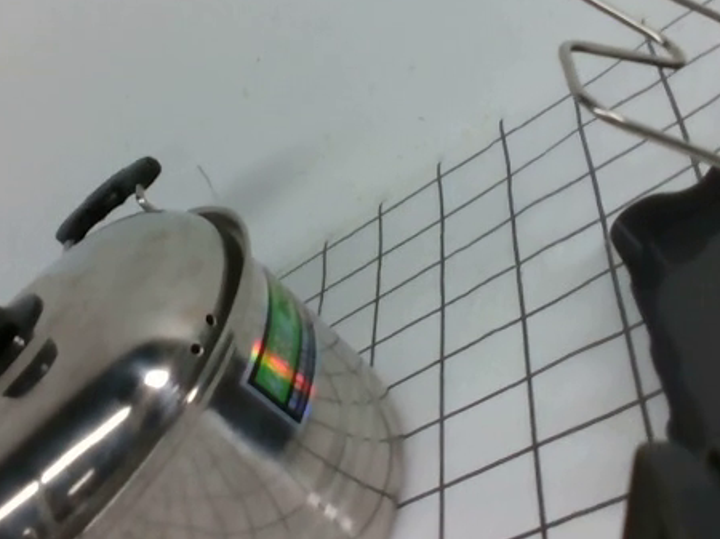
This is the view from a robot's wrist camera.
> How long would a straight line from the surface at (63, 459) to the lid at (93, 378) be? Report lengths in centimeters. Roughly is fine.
about 3 centimeters
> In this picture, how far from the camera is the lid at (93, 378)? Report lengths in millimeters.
about 363 millimeters
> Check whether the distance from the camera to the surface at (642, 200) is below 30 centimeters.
no
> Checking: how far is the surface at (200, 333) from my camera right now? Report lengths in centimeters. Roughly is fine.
about 37 centimeters
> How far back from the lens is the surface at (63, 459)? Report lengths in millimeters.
about 349 millimeters
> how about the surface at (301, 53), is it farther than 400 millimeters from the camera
yes
